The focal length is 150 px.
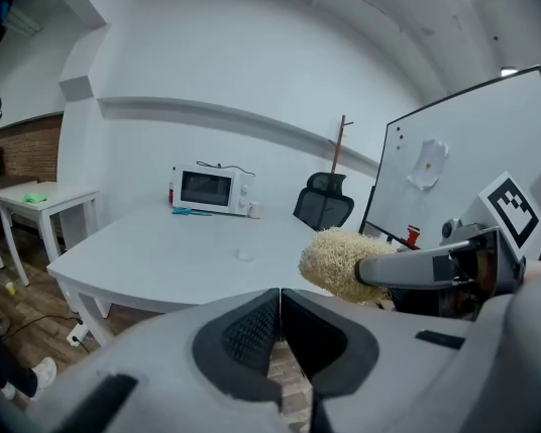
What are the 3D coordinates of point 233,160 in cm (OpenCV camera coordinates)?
(-30.5, -45.5, 119.4)

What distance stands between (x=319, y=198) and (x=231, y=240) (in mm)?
747

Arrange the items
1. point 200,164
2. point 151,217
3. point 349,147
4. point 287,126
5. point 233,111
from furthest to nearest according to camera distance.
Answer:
point 349,147 > point 287,126 > point 233,111 > point 200,164 > point 151,217

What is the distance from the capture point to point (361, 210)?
5.362 feet

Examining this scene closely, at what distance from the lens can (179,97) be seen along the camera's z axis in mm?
847

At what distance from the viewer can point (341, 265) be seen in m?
0.13

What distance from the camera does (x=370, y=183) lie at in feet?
5.16

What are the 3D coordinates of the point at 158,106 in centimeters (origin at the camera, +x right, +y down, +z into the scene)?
(-91.8, -88.7, 92.2)

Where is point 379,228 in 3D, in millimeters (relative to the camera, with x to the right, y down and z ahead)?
(792, 91, 963)

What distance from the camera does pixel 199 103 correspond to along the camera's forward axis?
0.92 meters

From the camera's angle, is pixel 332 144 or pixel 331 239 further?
pixel 332 144

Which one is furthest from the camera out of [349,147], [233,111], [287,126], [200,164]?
[349,147]

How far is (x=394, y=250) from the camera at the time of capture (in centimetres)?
12.7

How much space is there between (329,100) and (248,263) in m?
1.48

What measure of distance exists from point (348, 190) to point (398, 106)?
1.34 meters

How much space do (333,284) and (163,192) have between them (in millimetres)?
1387

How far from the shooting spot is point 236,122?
1.12 meters

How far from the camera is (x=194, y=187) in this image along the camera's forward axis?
2.524 ft

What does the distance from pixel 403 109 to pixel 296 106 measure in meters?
1.59

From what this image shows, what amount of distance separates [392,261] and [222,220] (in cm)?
75.6

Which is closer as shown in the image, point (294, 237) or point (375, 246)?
point (375, 246)

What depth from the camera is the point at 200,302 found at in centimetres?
26.9

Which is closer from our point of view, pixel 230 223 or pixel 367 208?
pixel 230 223
